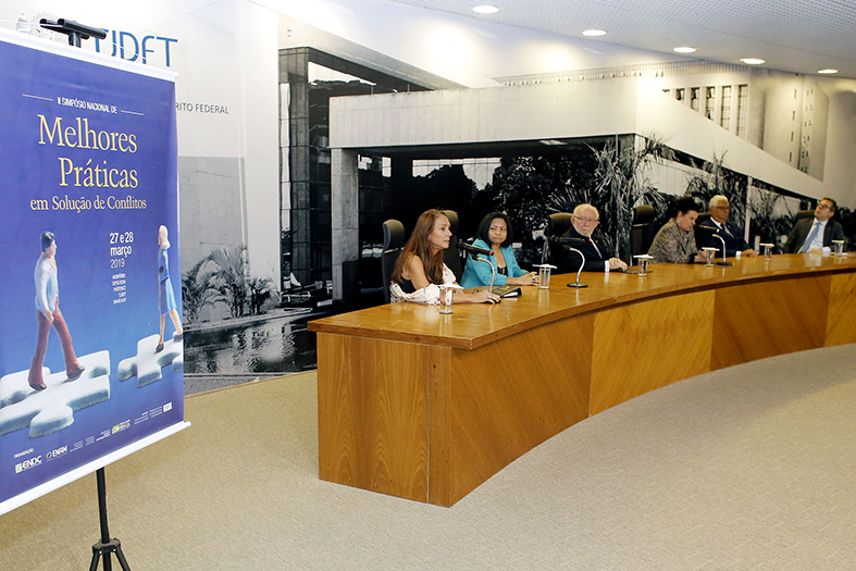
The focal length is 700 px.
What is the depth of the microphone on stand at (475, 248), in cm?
388.7
